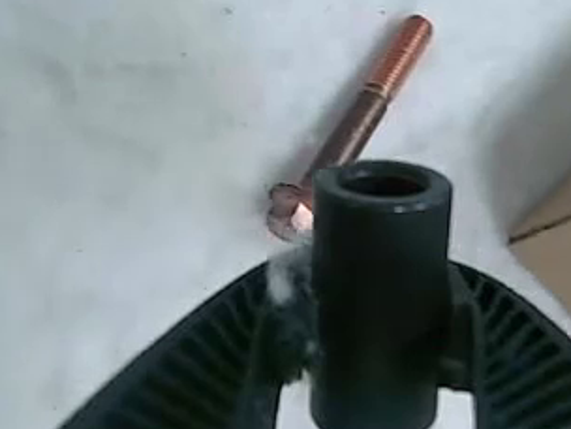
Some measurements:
How far off is the point at (x=224, y=87) from whoever took this picture in cm? Round it. Just the number. -> 22
How far off is the point at (x=374, y=396) from whoever took this picture in cm? Round it. Just the number. -> 12
How far off is the point at (x=404, y=381) from whoever took this picture in cm? Round it. Just the number. -> 12
How far off is the point at (x=406, y=155) from whoever took this picture in cm? Round it. Just the number. -> 23
How far off is the point at (x=540, y=79) from whoever took this picture in cm? Round it. Just the number. -> 23
How far off is the point at (x=526, y=375) from whoever took this picture in cm? Round it. Just the number. -> 10
If I'm looking through this camera, how far away is the point at (x=246, y=333) in cm? Round it. Just the number. -> 11
What distance is there between the point at (x=526, y=375) and the point at (x=406, y=155) in cm? Round it. Just the number. -> 13
